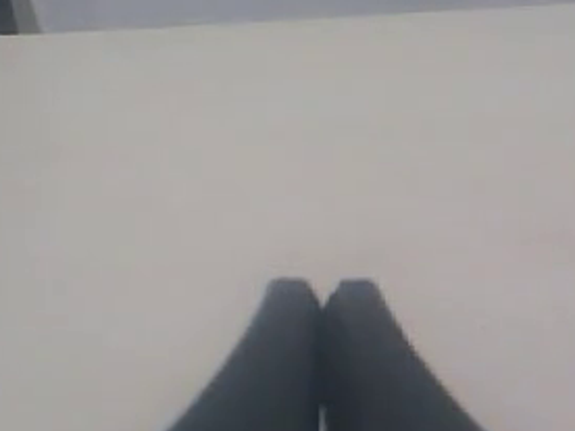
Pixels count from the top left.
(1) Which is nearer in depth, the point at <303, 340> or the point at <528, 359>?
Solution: Comparing the point at <303, 340> with the point at <528, 359>, the nearer to the camera is the point at <303, 340>.
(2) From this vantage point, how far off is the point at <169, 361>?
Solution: Along the camera's viewing axis, the point at <169, 361> is 425 mm out.
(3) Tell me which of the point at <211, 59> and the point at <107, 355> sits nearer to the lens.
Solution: Of the point at <211, 59> and the point at <107, 355>, nearest the camera position is the point at <107, 355>.
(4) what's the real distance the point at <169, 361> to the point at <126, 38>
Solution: Going straight from the point at <169, 361> to the point at <126, 38> covers 341 mm.
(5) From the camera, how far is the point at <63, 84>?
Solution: Measured from the camera, the point at <63, 84> is 652 mm away.
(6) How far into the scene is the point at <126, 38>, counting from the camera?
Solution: Seen from the camera, the point at <126, 38> lies at a depth of 707 mm.
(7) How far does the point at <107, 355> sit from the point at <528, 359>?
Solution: The distance of the point at <528, 359> from the point at <107, 355> is about 169 mm.
